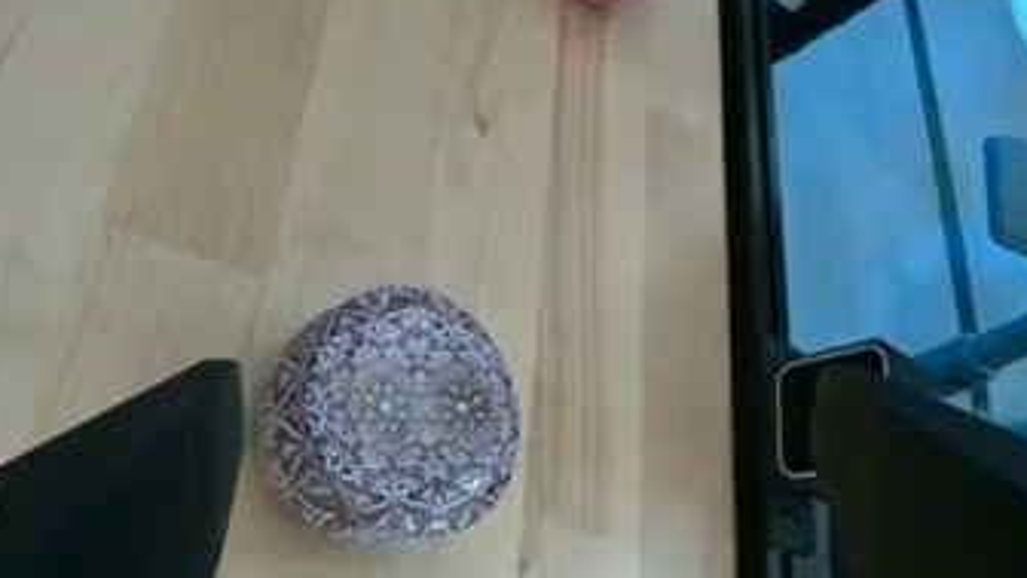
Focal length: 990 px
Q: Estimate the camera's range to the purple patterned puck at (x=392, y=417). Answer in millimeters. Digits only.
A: 238
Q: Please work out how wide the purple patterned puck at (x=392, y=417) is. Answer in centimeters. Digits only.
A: 6.6
